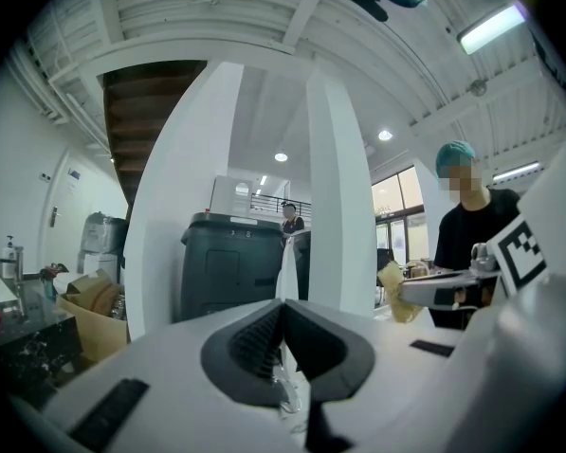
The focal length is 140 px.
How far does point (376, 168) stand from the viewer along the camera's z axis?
475.7 centimetres

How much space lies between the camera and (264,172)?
18.155 ft

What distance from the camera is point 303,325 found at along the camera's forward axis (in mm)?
80

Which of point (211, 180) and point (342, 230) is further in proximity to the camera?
point (211, 180)

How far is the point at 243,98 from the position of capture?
2.98 m

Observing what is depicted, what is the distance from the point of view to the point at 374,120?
3209 mm

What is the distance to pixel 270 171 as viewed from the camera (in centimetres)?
550.5

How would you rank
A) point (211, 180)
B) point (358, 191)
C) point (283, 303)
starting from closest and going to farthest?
point (283, 303) < point (358, 191) < point (211, 180)

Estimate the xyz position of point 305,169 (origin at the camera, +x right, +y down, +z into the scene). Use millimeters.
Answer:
(893, -2267, 5373)

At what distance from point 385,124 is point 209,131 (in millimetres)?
4815

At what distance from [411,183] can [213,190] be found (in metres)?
5.74

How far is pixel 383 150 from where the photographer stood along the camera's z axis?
4017mm

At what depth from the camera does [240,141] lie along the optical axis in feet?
13.80

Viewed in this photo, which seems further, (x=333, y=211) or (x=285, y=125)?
(x=285, y=125)

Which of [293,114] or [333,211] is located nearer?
[333,211]

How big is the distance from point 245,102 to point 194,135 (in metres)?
3.60

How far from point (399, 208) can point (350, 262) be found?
5.54 meters

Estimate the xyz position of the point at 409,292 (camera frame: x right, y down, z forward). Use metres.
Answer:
(0.156, 0.081, 0.133)

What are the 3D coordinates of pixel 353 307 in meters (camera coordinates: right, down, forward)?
(0.262, 0.303, 0.459)

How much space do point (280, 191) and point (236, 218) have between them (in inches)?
216.05

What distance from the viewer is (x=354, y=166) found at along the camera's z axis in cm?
57.4

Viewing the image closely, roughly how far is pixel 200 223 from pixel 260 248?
32.0cm

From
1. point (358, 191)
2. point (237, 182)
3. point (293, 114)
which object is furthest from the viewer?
point (293, 114)
